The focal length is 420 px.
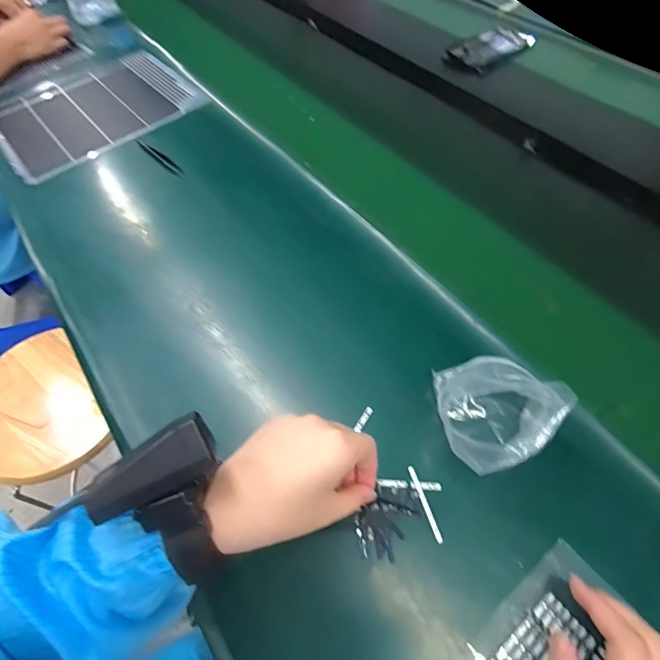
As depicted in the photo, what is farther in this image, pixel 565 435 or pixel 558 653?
pixel 565 435

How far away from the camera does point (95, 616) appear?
0.749 feet

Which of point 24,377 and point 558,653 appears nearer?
point 558,653

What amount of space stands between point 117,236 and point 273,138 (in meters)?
0.588

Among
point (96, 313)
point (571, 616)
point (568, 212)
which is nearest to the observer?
point (571, 616)

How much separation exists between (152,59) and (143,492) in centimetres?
84.9

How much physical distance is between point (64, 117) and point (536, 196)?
814mm

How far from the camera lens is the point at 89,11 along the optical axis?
0.865 meters

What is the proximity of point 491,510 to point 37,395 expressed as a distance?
0.767 meters

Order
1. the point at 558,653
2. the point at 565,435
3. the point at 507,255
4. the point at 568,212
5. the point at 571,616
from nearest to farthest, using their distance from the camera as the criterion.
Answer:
1. the point at 558,653
2. the point at 571,616
3. the point at 565,435
4. the point at 568,212
5. the point at 507,255

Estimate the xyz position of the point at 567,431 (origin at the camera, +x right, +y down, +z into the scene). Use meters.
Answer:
(0.216, 0.092, 0.377)

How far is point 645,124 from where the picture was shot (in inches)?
25.81

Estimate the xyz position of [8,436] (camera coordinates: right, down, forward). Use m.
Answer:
(-0.557, 0.184, 0.723)

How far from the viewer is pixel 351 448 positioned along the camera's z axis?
0.279 m

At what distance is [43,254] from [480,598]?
0.600m

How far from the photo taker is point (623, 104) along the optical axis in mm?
671

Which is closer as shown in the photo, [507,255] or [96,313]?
[96,313]

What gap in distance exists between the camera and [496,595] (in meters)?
0.308

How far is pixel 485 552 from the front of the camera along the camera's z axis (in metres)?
0.323

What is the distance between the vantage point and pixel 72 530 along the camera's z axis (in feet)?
0.770

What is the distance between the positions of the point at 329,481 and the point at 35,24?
1.015 metres

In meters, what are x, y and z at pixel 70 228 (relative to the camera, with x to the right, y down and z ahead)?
(-0.348, -0.136, 0.561)

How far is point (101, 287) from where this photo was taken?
1.750 ft
